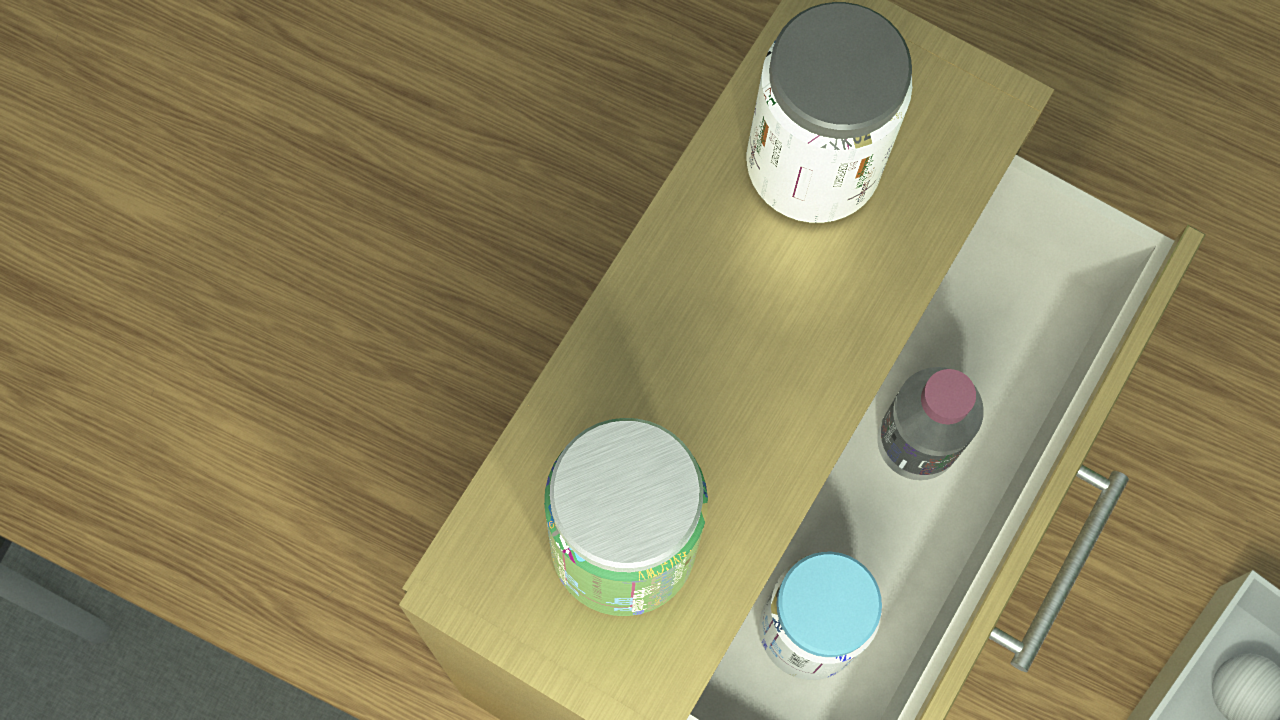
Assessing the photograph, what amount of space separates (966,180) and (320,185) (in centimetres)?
66.4

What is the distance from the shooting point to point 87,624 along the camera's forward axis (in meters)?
2.030

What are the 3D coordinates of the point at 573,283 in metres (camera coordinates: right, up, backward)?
(-0.056, 0.064, -1.476)

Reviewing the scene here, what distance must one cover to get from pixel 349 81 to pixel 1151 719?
2.766ft

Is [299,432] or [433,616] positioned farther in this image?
[299,432]

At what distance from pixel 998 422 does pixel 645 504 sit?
1.242 feet

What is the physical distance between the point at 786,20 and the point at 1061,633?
59.9 centimetres

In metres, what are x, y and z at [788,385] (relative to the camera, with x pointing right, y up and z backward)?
(0.083, -0.014, -0.985)

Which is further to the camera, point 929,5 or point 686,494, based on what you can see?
point 929,5

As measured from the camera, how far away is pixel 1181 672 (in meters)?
1.316

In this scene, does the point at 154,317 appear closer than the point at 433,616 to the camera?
No

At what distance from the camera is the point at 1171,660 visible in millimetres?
1381

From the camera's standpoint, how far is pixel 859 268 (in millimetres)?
1007

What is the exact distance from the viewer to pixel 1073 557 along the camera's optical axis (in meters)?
1.037

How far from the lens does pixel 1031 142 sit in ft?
4.996

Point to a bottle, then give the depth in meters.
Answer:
[930, 423], 1.032 meters

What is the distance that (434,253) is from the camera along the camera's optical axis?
1481 mm

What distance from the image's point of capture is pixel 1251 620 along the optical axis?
4.597ft
